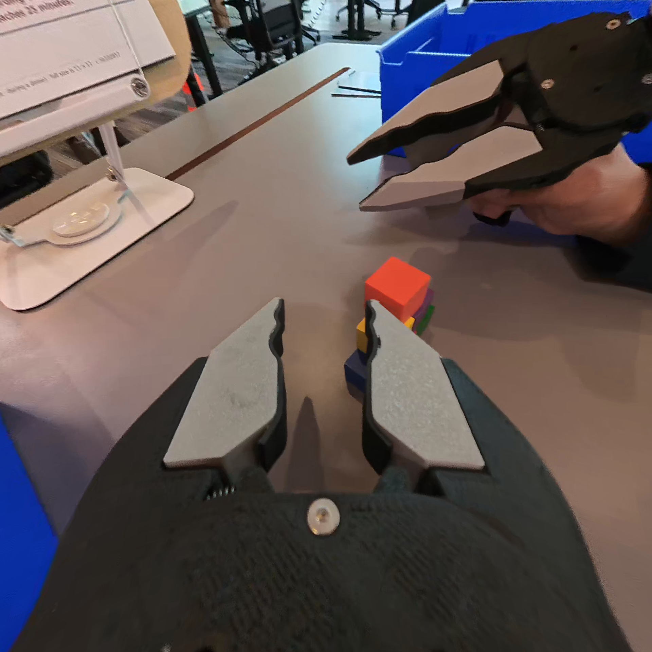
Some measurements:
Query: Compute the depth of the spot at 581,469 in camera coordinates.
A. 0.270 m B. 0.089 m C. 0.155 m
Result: C
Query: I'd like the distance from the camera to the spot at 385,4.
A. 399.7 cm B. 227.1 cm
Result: A
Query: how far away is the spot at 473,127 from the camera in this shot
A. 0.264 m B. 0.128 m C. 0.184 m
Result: C
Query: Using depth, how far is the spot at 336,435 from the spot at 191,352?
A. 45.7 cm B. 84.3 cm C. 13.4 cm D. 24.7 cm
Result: C
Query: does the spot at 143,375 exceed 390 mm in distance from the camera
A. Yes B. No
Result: B
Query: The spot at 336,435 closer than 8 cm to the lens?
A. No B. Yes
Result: A
